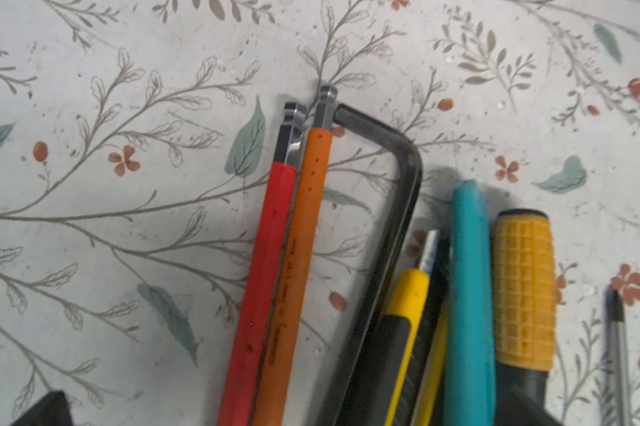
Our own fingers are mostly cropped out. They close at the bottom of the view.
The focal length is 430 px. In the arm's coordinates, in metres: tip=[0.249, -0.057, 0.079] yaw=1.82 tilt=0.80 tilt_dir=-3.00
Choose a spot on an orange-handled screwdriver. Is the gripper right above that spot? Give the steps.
Orange-handled screwdriver: at (288, 306)
Spot straight below the gripper: (259, 382)
Gap right in the image ≈ 0.010 m
Gap up in the image ≈ 0.024 m
Image right, in the arm's axes = (cos(yaw), sin(yaw)) = (cos(1.82), sin(1.82)) = (-0.247, 0.969)
Image up, in the arm's axes = (-sin(yaw), cos(yaw)) = (-0.969, -0.247)
Move = gap right × image right + gap up × image up = 0.010 × (-0.247, 0.969) + 0.024 × (-0.969, -0.247) = (-0.026, 0.004) m
Target = tip + move = (0.249, -0.057) + (-0.026, 0.004) = (0.223, -0.053) m
Length of the move = √((-0.026)² + 0.004²) = 0.026 m
Lined up (within 0.02 m)? 0.026 ≥ 0.02, so no
